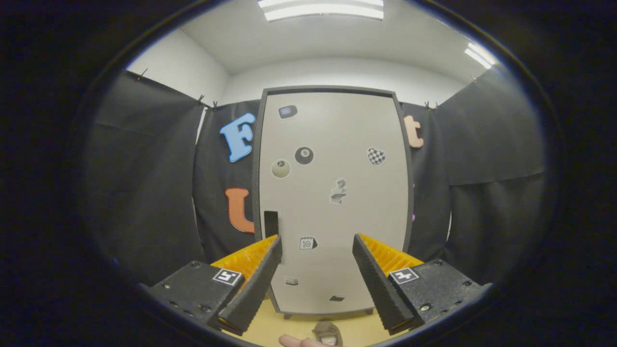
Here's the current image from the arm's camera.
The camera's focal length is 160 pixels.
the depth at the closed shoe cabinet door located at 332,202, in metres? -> About 0.35 metres from the camera.
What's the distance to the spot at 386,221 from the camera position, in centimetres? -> Around 35 centimetres.
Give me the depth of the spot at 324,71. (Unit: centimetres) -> 139 centimetres, roughly.
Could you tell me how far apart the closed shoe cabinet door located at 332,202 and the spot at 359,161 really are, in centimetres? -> Just about 13 centimetres.
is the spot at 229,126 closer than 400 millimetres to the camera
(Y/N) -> N
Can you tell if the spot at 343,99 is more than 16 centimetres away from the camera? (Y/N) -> Y
